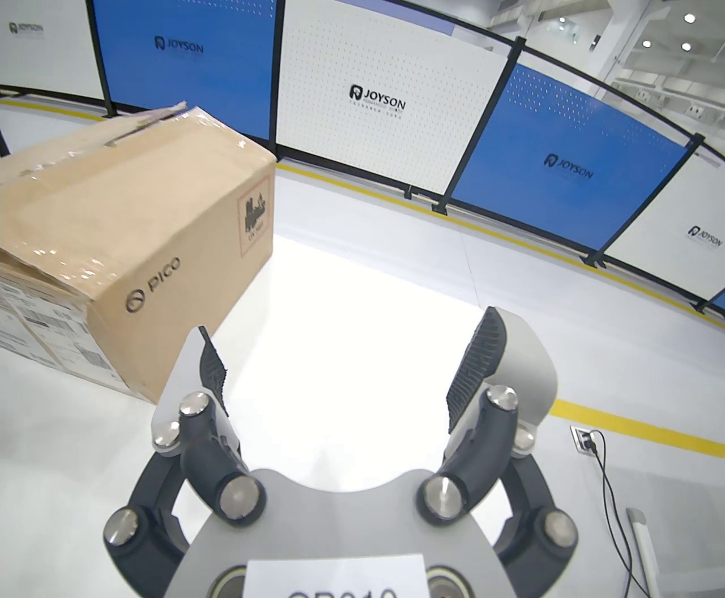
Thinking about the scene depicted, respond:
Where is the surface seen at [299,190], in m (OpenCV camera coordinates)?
(-0.381, -0.764, 1.885)

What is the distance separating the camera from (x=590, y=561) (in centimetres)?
75.2

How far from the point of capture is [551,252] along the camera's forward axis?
220.0 centimetres

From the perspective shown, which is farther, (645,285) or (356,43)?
(645,285)

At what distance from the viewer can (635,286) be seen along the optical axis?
2206 millimetres

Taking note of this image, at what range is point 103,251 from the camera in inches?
7.74

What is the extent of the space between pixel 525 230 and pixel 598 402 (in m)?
1.56

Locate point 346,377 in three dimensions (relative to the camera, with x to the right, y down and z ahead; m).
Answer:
(-0.010, 0.101, 0.360)

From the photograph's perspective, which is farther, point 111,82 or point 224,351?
point 111,82

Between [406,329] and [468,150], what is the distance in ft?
6.92

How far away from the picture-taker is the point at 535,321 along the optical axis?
153.7 centimetres

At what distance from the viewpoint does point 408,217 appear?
1984mm

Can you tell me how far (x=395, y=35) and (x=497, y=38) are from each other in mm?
637

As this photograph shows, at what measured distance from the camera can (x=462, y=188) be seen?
7.175 feet

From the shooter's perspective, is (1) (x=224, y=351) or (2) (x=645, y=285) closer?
(1) (x=224, y=351)

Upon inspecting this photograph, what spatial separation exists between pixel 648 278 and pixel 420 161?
2425 millimetres

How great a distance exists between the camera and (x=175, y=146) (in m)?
0.29
